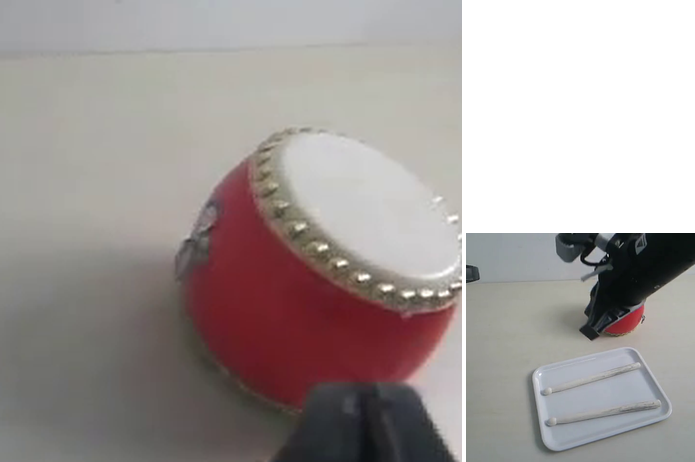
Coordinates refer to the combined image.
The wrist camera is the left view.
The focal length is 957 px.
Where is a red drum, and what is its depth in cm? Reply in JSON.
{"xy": [328, 281], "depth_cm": 42.4}
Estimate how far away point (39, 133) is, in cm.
55.4
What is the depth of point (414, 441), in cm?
9.9
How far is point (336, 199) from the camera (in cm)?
45.7
